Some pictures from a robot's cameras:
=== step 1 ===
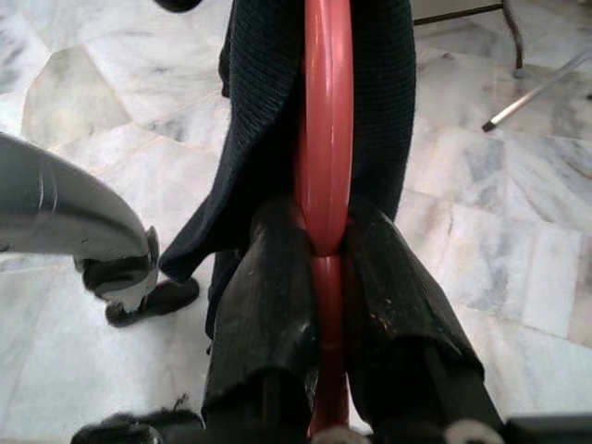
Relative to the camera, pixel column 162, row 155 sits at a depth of 97 cm.
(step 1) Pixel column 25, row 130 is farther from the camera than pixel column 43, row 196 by 65 cm.
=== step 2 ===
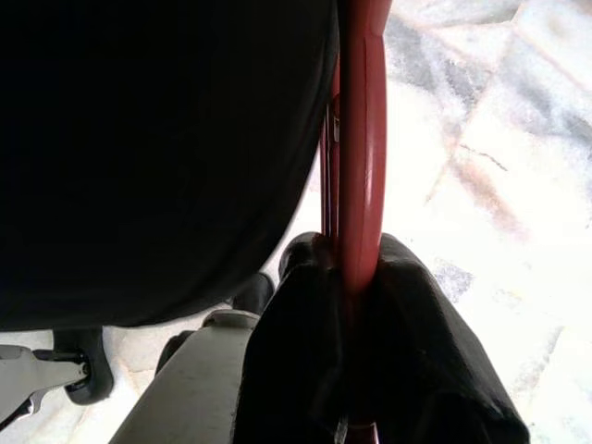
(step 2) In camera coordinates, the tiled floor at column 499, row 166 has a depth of 68 cm.
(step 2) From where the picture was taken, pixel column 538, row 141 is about 69 cm away.
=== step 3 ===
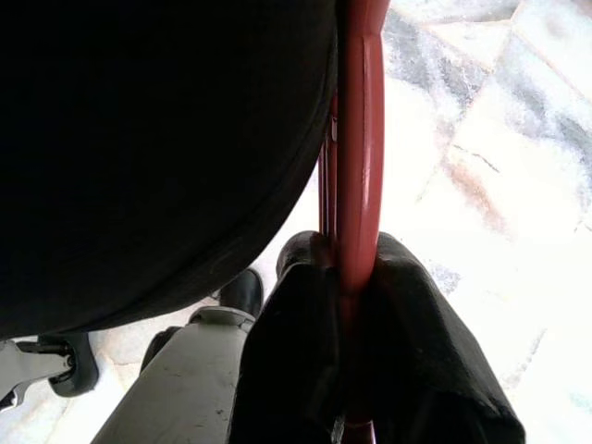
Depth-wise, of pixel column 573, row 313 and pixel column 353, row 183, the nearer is pixel column 353, row 183.
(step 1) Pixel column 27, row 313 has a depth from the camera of 75 cm.
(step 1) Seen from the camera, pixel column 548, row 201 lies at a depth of 104 cm.
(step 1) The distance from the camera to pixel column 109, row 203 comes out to 39 cm.
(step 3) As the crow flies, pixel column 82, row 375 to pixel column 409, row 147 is 67 cm.
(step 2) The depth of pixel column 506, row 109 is 69 cm.
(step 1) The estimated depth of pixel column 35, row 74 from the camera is 103 cm.
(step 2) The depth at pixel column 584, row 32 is 71 cm.
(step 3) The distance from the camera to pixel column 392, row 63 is 67 cm.
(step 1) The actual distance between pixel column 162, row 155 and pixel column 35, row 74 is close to 45 cm.
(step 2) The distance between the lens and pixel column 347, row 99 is 7 cm.
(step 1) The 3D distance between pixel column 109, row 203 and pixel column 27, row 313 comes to 55 cm.
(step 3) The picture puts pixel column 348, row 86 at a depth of 7 cm.
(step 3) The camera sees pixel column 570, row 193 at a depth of 68 cm.
